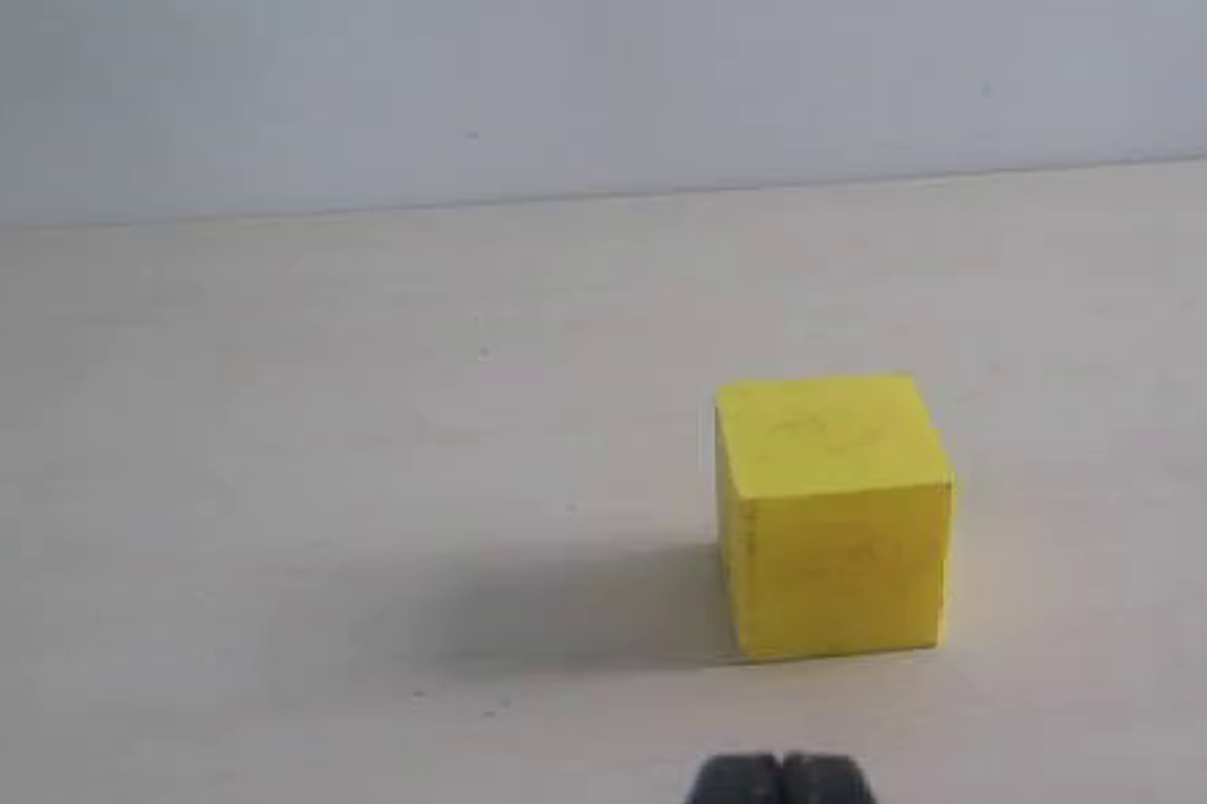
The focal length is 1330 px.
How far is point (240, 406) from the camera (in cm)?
50.2
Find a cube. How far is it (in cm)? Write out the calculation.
Position in the image: (833, 512)
Opposite edges: (830, 379), (845, 656)
Size in the image = √((845 - 830)² + (656 - 379)²) = 277 px
Real size ≈ 8.0 cm
Depth = focal length · real size / size in the image = 1330 · 8.0 / 277 = 38.4 cm
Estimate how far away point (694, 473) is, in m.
0.460
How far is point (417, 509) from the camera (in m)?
0.445
